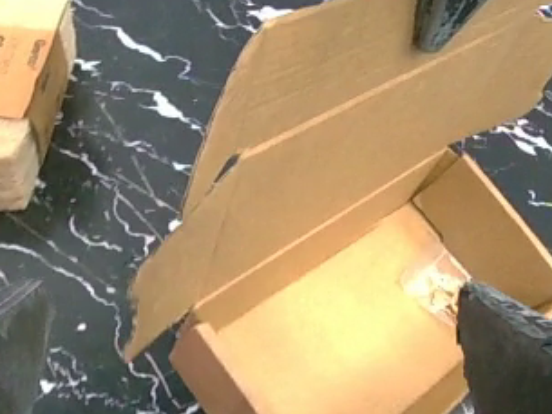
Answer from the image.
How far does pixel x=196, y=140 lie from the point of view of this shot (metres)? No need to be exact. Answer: Roughly 0.47 metres
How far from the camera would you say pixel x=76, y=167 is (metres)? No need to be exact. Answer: Roughly 0.45 metres
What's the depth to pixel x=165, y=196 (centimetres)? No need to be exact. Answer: Roughly 44 centimetres
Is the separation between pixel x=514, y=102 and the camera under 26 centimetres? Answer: No
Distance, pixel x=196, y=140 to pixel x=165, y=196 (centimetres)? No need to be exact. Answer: Roughly 5 centimetres
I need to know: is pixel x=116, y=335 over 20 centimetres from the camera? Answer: Yes
